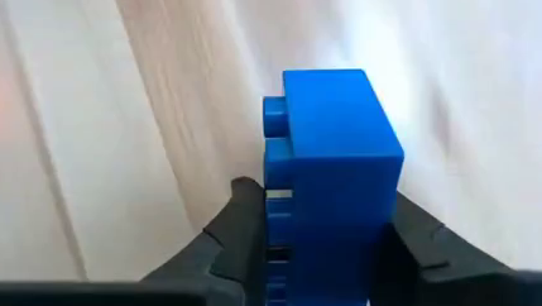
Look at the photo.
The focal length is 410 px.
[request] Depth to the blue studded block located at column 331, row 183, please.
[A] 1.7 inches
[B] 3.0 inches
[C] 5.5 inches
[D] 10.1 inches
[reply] B
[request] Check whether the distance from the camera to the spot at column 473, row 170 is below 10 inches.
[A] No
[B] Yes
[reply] B
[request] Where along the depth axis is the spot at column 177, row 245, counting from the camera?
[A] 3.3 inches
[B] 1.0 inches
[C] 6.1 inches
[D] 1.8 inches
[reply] C
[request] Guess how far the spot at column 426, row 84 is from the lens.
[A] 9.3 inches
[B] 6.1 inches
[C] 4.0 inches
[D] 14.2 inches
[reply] B
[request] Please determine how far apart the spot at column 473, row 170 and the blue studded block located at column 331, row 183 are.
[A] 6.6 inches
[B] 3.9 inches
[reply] B
